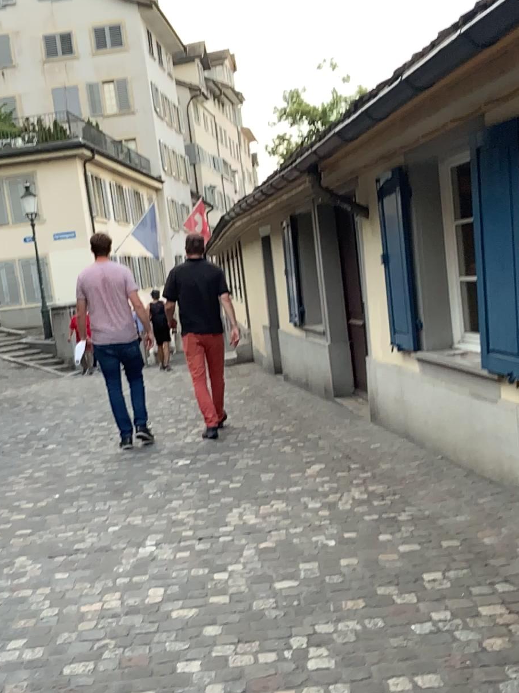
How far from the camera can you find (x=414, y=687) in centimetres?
288

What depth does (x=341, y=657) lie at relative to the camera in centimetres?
314

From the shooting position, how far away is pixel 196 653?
3295 millimetres

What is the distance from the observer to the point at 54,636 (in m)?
3.58

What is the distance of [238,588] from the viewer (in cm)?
390

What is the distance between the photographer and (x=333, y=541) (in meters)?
4.42
